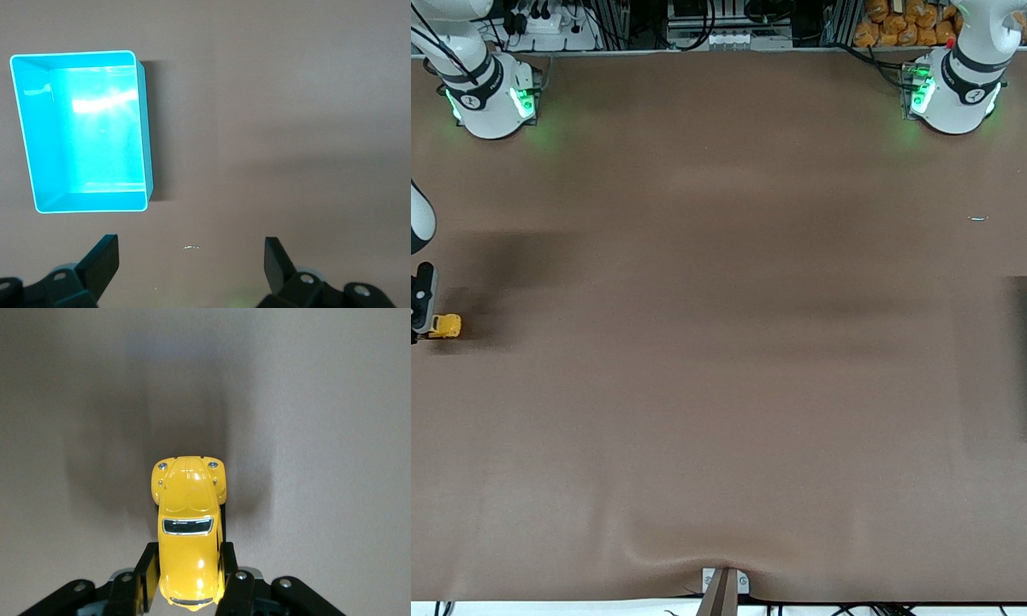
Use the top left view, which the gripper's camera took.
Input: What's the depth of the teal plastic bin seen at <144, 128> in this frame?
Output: 0.540 meters
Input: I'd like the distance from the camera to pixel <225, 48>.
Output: 0.555 meters
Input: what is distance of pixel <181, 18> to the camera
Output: 0.543 meters
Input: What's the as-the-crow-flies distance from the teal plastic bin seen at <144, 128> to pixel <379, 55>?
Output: 0.550 meters
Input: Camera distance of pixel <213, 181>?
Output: 0.616 meters
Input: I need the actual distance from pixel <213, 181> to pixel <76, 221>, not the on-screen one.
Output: 0.369 meters
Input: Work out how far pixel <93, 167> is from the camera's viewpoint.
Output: 0.611 meters
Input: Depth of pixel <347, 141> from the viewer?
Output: 0.595 meters
